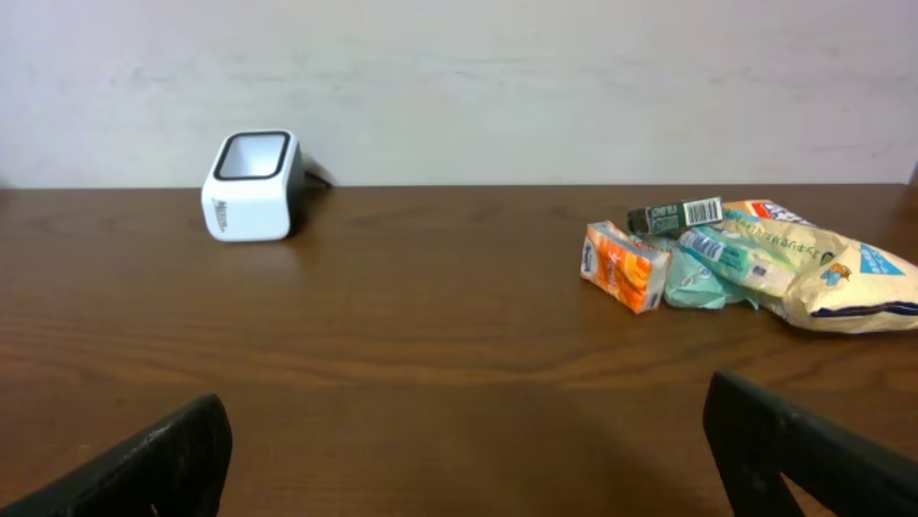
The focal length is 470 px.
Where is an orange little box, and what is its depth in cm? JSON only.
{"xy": [624, 269], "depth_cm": 36.8}
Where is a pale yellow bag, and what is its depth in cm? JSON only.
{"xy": [848, 280], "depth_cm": 30.5}
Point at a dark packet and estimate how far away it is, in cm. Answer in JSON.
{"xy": [674, 216], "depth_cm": 39.1}
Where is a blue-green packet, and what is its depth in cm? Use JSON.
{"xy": [712, 266], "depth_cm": 36.4}
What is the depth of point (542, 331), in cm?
36.8
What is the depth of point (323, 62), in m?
0.548
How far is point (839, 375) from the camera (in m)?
0.320
